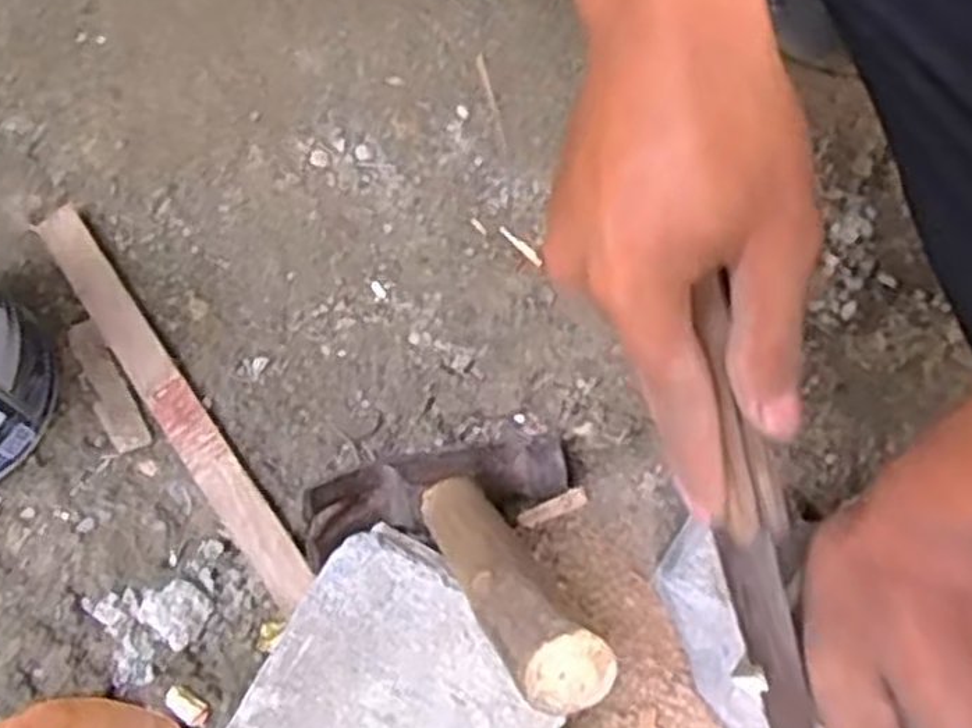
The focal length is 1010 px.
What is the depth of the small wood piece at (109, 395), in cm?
50.9
